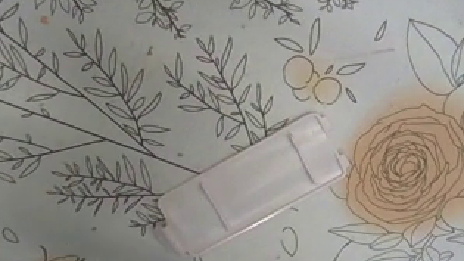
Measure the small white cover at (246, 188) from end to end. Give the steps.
Actual span: about 5.8 cm
Edges: (164, 235), (330, 141)
Apparent span = sqrt((330 - 164)^2 + (235 - 141)^2) = 191 px
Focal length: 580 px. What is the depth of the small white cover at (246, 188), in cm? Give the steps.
Distance = focal length * actual span / apparent span = 580 * 5.8 / 191 = 17.6 cm
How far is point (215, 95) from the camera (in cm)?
16.8
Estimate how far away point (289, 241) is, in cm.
18.9
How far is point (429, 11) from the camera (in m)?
0.16
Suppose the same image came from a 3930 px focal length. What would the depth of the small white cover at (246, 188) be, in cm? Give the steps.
Distance = focal length * actual span / apparent span = 3930 * 5.8 / 191 = 119.3 cm
